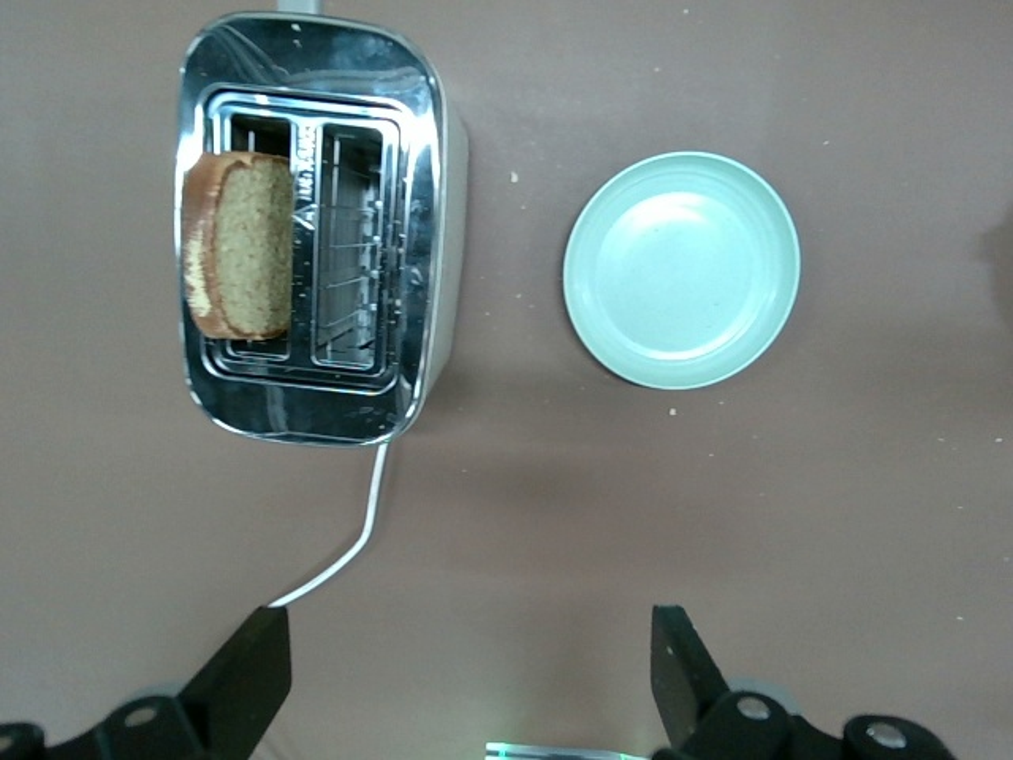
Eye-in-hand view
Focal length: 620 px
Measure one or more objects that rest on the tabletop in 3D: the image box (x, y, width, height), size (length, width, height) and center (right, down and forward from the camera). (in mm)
turquoise plate: [563, 152, 238, 238], [194, 193, 20], [149, -91, 528] mm

